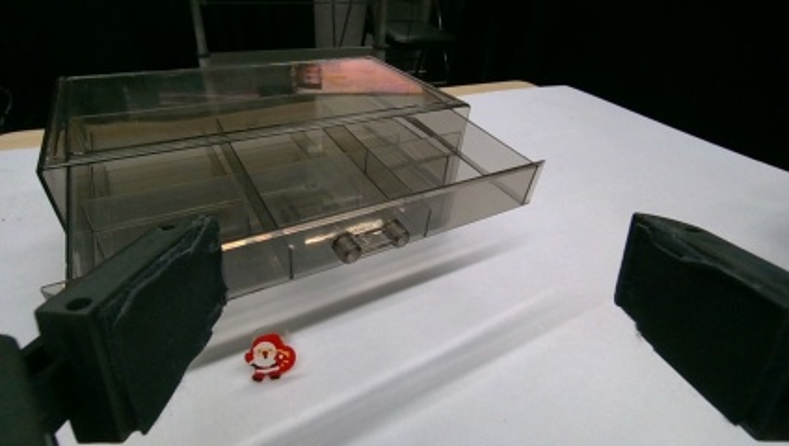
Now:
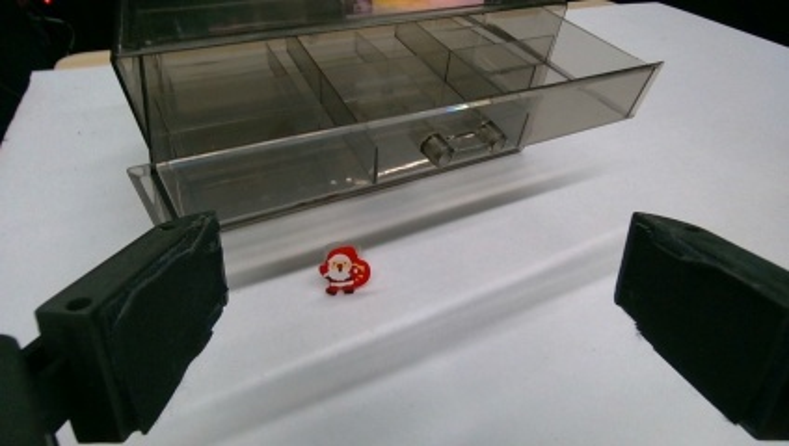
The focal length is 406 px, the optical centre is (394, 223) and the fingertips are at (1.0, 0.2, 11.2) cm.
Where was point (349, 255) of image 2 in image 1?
[274, 342]
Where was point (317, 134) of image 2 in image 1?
[235, 243]
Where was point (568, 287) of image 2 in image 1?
[484, 359]
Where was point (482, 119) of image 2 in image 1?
[388, 218]
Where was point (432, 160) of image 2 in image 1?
[341, 258]
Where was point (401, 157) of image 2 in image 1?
[314, 254]
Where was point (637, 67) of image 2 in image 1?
[524, 166]
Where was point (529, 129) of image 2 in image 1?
[436, 220]
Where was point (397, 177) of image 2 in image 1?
[312, 272]
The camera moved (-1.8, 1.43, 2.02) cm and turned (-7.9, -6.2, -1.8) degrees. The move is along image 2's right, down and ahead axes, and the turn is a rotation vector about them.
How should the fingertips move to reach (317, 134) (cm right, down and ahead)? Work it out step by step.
Same point in image 1: (235, 243)
Lens distortion: small
Without the rotation = (235, 243) rotated by (7.9, 6.2, 1.8) degrees = (284, 183)
Shift in y = 183 - 134 = 49 px
Pixels from centre = 183 - 223 = -40 px
Depth = (focal length * move down - pixels from centre * move ahead) / shift = (406 * 1.43 - (-40) * 2.02) / 49 = (580.58 - (-80.8)) / 49 = 661.38 / 49 = 13.5 cm
Right of the camera = (x - centre x) * depth / focal length = (317 - 394) * 13.5 / 406 = -2.6 cm
Down from the camera = (y - centre y) * depth / focal length = (134 - 223) * 13.5 / 406 = -3.0 cm
Offset = (right, down, depth) - fingertips = (-2.6, -3.0, 13.5) - (1.0, 0.2, 11.2) = (-3.6, -3.2, 2.3) cm
Between the fingers? no
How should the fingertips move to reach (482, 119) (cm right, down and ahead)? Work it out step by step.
Same point in image 1: (388, 218)
Lens distortion: small
Without the rotation = (388, 218) rotated by (7.9, 6.2, 1.8) degrees = (433, 162)
Shift in x = 433 - 482 = -49 px
Pixels from centre = 433 - 394 = 39 px
Depth = (focal length * move right - pixels from centre * move ahead) / shift = (406 * (-1.8) - 39 * 2.02) / (-49) = (-730.8 - 78.78) / (-49) = -809.58 / (-49) = 16.5 cm
Right of the camera = (x - centre x) * depth / focal length = (482 - 394) * 16.5 / 406 = 3.6 cm
Down from the camera = (y - centre y) * depth / focal length = (119 - 223) * 16.5 / 406 = -4.2 cm
Offset = (right, down, depth) - fingertips = (3.6, -4.2, 16.5) - (1.0, 0.2, 11.2) = (2.6, -4.4, 5.3) cm
Between the fingers? no
